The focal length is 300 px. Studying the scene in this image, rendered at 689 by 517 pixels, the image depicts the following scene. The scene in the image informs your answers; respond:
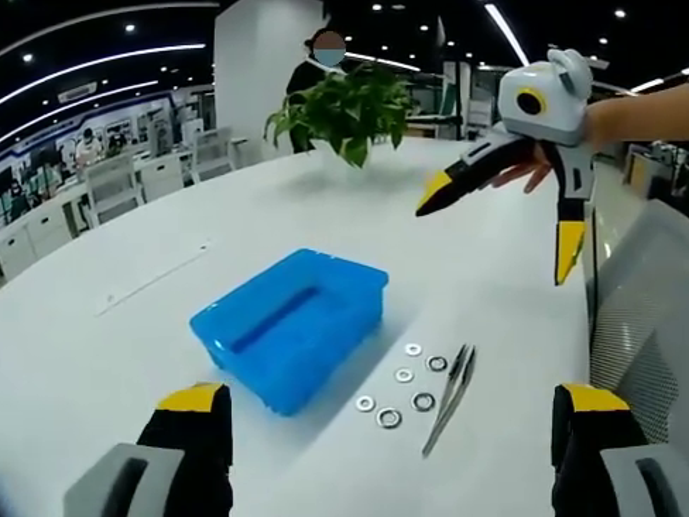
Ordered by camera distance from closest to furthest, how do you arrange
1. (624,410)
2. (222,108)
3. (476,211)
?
(624,410)
(476,211)
(222,108)

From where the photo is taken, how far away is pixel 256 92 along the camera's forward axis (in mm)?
2818

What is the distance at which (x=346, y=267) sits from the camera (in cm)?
32.3

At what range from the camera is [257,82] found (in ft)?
9.042

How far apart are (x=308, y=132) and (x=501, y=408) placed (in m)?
0.750

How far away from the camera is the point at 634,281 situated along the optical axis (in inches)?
9.27

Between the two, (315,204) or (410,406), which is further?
(315,204)

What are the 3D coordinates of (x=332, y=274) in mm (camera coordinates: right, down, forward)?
(-14, 18, 340)

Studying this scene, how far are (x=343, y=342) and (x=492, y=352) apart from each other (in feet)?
0.467

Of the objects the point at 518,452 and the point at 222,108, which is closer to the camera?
the point at 518,452

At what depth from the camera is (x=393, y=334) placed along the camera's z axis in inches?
11.55

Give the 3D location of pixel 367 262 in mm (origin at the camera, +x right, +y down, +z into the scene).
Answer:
(33, 5, 426)

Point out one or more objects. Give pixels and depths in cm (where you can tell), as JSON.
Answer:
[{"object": "grey mesh chair", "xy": [681, 341]}, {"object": "washers", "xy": [407, 375], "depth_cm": 24.4}]

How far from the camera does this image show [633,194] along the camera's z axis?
313.6cm

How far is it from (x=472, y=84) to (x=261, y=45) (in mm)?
4340

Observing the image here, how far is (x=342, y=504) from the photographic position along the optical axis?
0.147 metres

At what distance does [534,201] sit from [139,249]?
944 mm

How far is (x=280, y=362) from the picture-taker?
266mm
